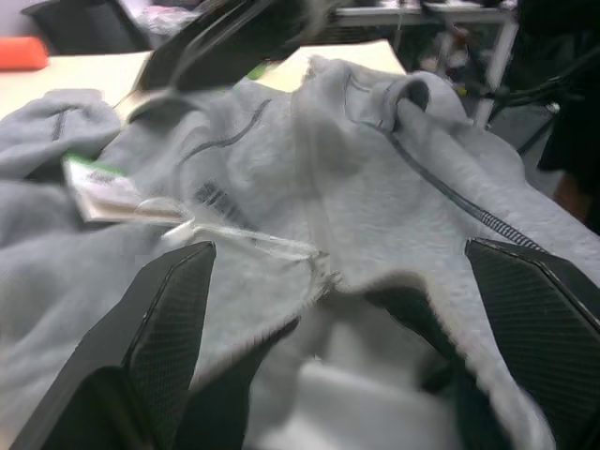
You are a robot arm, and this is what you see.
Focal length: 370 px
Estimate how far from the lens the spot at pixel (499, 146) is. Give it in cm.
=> 23.8 centimeters.
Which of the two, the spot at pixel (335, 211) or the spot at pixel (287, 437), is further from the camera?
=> The spot at pixel (335, 211).
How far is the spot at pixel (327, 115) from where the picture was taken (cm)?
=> 25.7 centimeters.
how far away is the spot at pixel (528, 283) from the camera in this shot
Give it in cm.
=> 7.5 centimeters.
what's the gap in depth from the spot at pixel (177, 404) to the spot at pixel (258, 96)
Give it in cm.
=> 25.3 centimeters.
